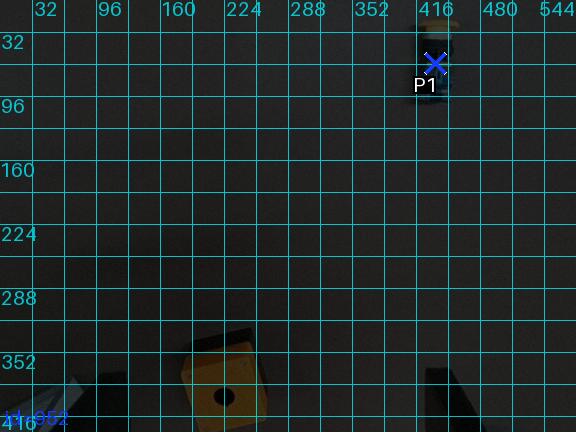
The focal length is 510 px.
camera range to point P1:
19.1 in
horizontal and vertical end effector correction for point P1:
right 5.3 in; up 5.8 in
